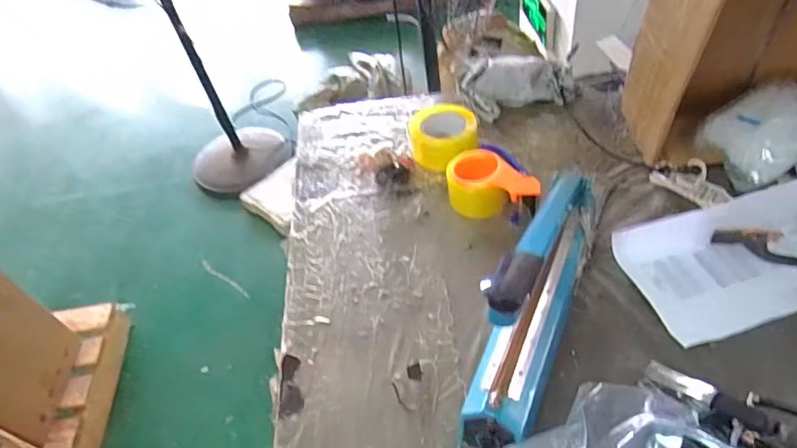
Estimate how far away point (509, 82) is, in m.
0.99
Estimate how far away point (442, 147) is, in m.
0.89
